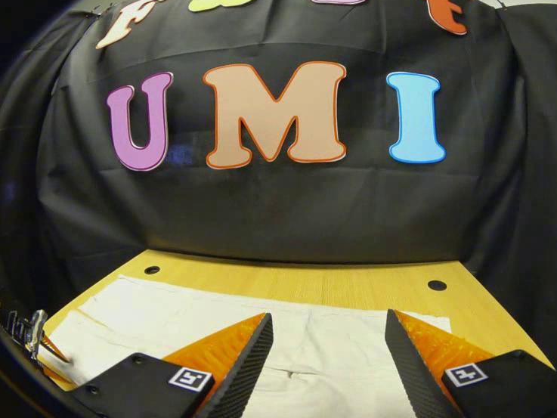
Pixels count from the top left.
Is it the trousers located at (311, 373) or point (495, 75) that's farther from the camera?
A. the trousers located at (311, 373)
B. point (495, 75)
B
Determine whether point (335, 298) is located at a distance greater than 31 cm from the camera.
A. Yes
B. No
A
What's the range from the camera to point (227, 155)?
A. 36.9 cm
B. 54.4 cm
B
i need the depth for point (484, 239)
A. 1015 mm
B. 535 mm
B
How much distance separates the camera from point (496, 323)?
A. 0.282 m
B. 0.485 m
A
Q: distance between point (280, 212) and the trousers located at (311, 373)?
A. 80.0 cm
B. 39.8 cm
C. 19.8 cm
B
